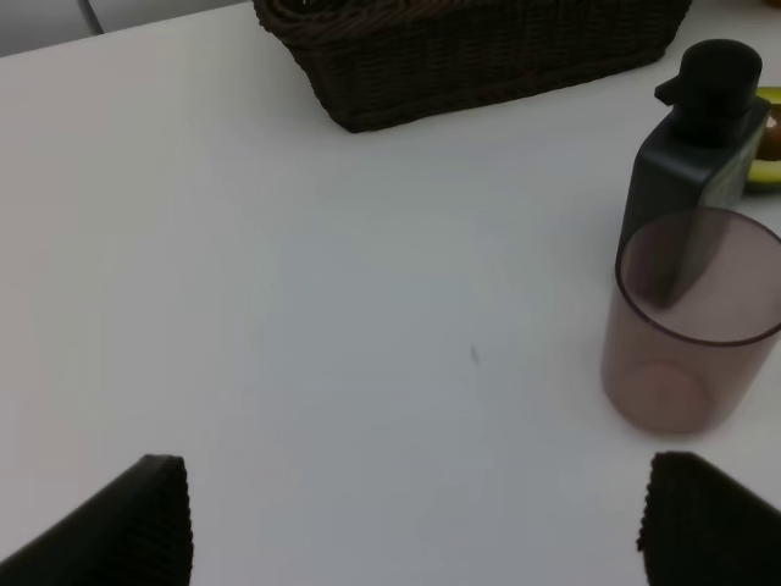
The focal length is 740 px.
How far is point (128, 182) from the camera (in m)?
0.501
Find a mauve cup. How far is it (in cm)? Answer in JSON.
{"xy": [696, 311], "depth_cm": 35.7}
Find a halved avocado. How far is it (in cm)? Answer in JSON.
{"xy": [763, 164], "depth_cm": 40.9}
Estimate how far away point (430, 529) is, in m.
0.345
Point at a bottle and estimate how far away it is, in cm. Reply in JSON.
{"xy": [692, 164], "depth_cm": 32.4}
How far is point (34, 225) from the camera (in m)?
0.486
